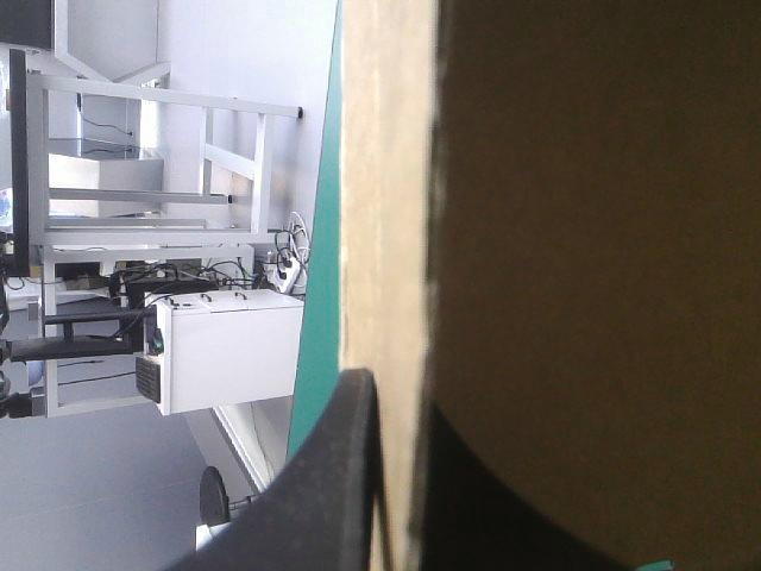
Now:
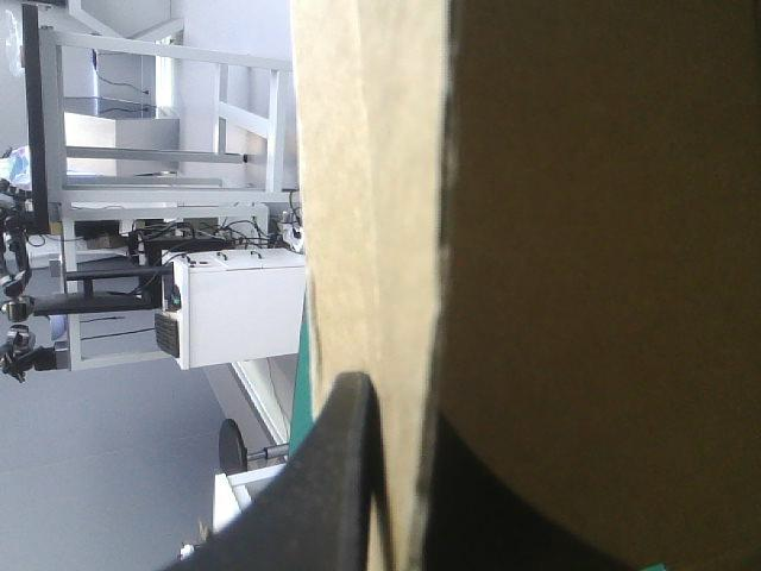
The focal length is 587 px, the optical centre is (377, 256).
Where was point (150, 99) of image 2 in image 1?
[134, 140]
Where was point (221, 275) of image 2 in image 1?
[206, 317]
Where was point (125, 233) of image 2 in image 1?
[106, 275]
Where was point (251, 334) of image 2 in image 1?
[235, 378]
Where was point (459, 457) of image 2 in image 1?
on the gripper
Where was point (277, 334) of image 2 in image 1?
[262, 377]
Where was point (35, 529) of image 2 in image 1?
out of view
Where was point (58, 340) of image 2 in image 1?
[35, 386]
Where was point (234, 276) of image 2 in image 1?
[219, 318]
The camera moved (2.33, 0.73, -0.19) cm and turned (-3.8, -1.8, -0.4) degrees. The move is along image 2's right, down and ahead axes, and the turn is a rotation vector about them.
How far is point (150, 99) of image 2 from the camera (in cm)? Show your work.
Match in image 1: (134, 140)
Lens distortion: small
Without the rotation = (134, 140) rotated by (3.8, 1.8, 0.4) degrees = (153, 99)
Shift in x = 153 - 150 = 3 px, too small to triangulate
Depth ≈ 455.0 cm
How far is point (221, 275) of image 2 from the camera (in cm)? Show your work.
Match in image 1: (206, 317)
Lens distortion: small
Without the rotation = (206, 317) rotated by (3.8, 1.8, 0.4) degrees = (226, 276)
Shift in x = 226 - 221 = 5 px, too small to triangulate
Depth ≈ 293.7 cm
